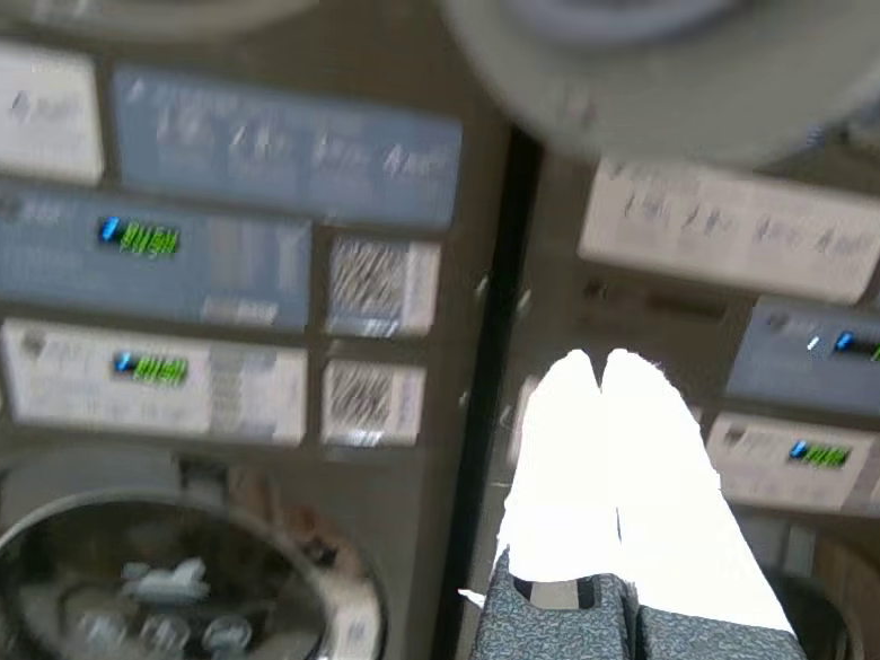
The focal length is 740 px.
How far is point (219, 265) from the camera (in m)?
0.67
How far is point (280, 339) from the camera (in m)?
0.72
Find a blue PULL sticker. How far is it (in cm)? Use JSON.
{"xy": [333, 159], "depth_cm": 64.0}
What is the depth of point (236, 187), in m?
0.64
